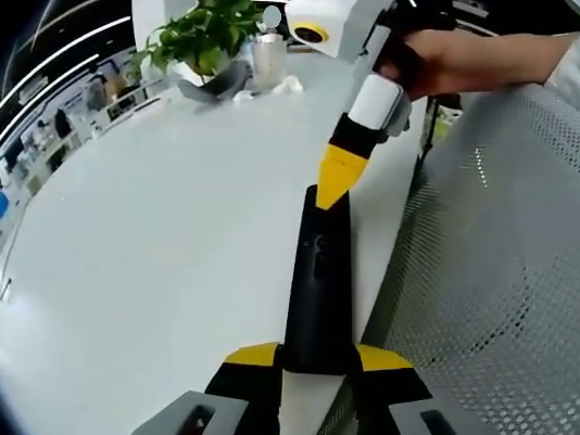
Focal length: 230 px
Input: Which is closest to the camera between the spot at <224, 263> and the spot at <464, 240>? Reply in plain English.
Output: The spot at <464, 240> is the nearer one.
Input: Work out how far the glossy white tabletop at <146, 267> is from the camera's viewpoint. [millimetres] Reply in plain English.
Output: That's 178 millimetres.
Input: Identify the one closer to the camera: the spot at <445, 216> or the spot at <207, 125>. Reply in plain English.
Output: The spot at <445, 216> is the nearer one.
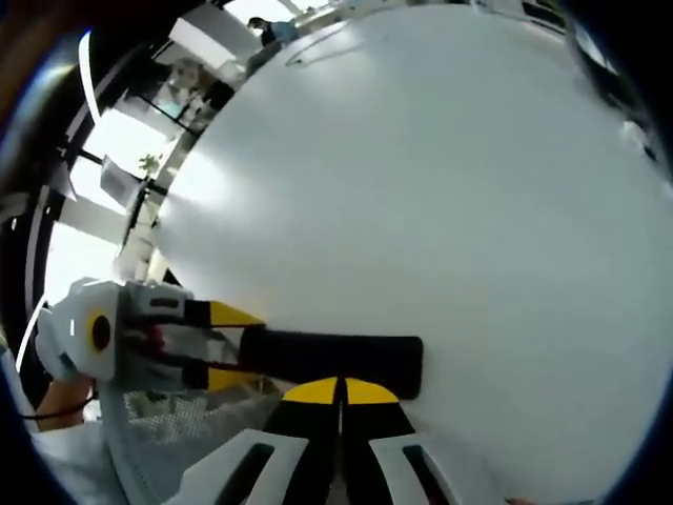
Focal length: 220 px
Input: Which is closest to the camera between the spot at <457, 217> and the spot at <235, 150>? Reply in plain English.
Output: The spot at <457, 217> is the nearer one.
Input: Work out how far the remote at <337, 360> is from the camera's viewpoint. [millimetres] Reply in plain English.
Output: That's 133 millimetres.
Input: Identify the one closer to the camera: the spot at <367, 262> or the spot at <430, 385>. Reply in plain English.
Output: The spot at <430, 385> is the nearer one.
